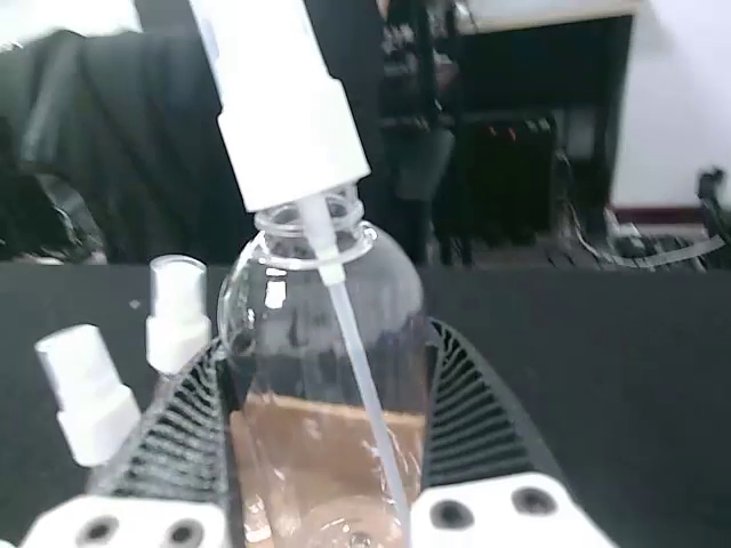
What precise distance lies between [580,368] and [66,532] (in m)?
0.300

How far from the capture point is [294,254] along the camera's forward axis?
0.105m

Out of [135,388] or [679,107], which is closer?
[135,388]

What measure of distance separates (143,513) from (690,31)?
1556mm

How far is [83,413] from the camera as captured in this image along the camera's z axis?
17.3 centimetres

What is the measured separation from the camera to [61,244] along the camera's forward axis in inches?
56.15

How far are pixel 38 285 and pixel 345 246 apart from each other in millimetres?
551

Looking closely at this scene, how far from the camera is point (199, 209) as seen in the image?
63.7cm

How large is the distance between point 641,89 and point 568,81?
185 mm

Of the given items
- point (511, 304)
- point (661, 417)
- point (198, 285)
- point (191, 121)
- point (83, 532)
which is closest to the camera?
point (83, 532)

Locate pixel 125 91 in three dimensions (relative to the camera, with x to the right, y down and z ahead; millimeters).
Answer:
(-269, -205, 600)

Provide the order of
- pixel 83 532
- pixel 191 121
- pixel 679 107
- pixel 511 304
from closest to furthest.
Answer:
pixel 83 532 < pixel 511 304 < pixel 191 121 < pixel 679 107

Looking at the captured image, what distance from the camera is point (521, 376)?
0.319 metres

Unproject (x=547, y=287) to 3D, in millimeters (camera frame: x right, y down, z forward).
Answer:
(140, 13, 385)

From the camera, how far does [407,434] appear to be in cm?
11.6

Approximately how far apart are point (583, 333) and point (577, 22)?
48.77 inches

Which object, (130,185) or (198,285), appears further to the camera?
(130,185)

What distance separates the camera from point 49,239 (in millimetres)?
1391

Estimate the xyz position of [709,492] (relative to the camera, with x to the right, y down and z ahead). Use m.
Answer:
(0.163, 0.103, 0.239)

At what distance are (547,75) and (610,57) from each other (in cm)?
15.5

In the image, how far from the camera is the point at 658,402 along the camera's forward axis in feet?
0.936

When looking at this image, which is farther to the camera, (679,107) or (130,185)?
(679,107)

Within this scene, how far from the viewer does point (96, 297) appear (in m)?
0.501
